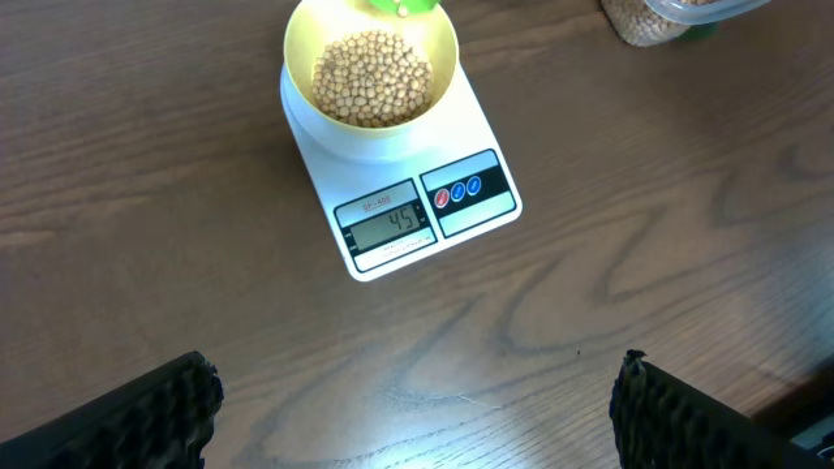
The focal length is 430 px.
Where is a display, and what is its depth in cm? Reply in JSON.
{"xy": [398, 222], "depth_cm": 33.3}
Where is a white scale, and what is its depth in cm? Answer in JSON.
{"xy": [415, 188], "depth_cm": 33.6}
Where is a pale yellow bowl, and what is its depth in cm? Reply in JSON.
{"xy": [326, 31], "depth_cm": 31.6}
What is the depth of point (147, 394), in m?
0.07
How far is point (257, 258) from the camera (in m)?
0.33
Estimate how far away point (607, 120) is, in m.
0.39
